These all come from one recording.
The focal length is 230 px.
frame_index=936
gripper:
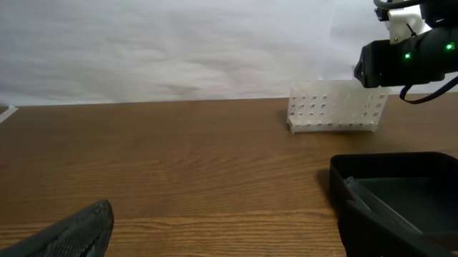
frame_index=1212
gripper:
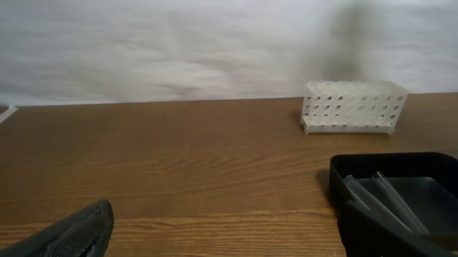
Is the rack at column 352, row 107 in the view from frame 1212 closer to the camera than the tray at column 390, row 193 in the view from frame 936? no
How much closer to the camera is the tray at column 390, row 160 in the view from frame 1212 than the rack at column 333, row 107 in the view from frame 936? 11.1 cm
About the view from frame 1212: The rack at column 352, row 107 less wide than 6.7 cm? no
